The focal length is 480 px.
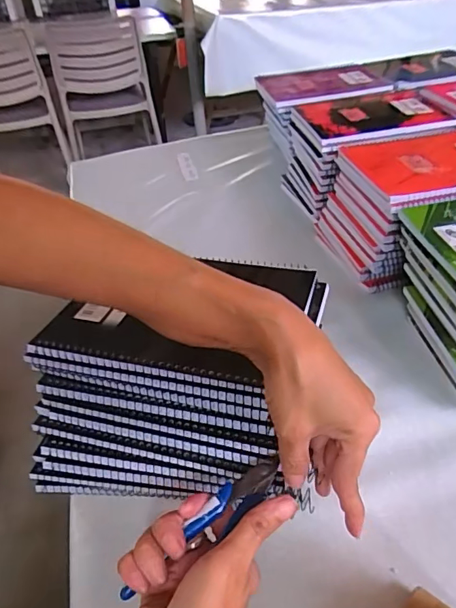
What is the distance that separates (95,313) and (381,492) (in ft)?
0.900

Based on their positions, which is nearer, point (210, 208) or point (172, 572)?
point (172, 572)

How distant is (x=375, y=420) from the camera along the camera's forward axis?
279mm

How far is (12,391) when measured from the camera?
166.1 centimetres

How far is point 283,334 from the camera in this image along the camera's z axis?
0.869 feet

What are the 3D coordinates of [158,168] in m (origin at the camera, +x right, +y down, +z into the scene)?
(-0.132, -0.254, 0.960)

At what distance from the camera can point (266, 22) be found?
2.443m

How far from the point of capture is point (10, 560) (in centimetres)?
120.3

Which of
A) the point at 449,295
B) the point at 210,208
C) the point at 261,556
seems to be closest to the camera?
the point at 261,556

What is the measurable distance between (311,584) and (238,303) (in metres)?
0.210

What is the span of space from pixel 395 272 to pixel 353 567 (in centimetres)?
37.1

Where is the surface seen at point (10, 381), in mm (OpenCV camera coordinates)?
(-769, 281, 1698)

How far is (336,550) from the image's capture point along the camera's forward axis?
13.08 inches

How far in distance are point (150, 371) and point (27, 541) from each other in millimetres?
1182

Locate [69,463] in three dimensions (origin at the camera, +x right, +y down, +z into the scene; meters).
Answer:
(-0.129, 0.131, 0.379)

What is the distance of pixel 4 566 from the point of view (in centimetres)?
119.1

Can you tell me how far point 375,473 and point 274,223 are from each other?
1.622ft

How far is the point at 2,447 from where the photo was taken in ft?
4.735

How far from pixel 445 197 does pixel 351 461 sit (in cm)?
36.8

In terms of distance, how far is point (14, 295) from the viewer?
195.9 centimetres

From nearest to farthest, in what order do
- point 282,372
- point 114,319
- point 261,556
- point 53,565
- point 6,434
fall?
point 282,372 → point 261,556 → point 114,319 → point 53,565 → point 6,434

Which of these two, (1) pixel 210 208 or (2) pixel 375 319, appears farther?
(1) pixel 210 208

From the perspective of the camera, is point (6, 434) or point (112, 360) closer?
point (112, 360)
